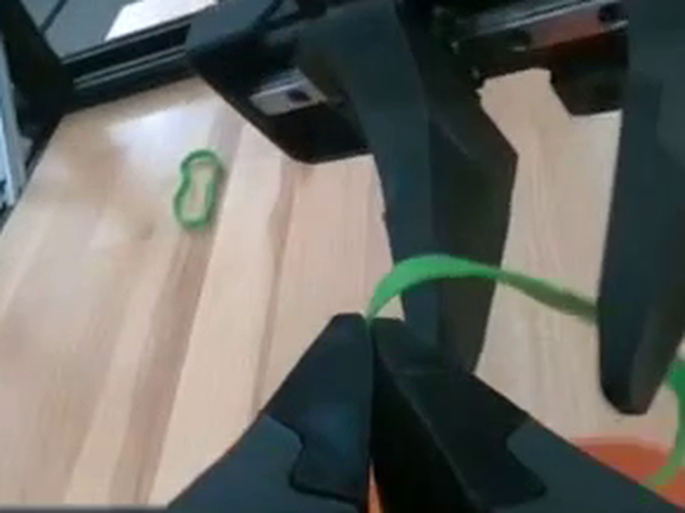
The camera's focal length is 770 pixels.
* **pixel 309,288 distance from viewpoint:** 389 mm
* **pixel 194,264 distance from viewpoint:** 432 mm
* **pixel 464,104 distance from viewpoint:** 165 mm
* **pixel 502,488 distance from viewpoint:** 63 mm
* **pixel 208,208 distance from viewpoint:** 466 mm
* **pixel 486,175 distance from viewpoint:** 164 mm
